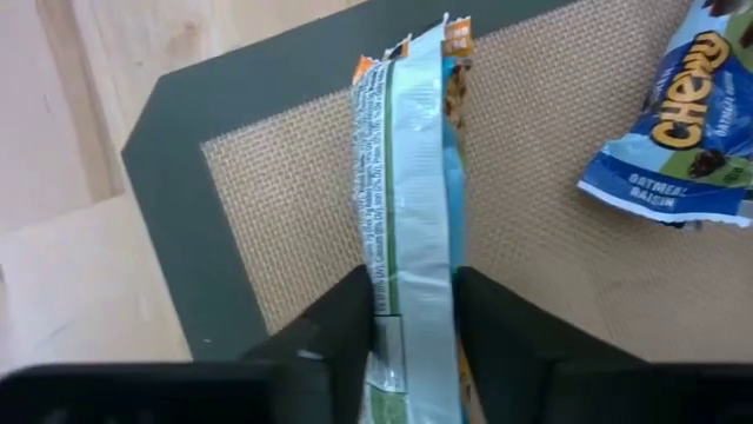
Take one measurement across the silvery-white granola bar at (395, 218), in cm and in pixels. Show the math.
True span ≈ 2.8 cm
Edge pixels: (358, 218), (462, 220)
Span in pixels = √((462 − 358)² + (220 − 218)²) = 104 px
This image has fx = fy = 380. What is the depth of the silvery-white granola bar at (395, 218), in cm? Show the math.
Distance from the camera = focal length × true span ÷ span in pixels = 380 × 2.8 ÷ 104 = 10.2 cm
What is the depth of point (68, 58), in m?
0.124
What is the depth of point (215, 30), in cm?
12.5
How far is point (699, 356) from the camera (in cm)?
11.9
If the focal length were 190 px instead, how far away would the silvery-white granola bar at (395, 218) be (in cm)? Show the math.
Distance from the camera = focal length × true span ÷ span in pixels = 190 × 2.8 ÷ 104 = 5.1 cm
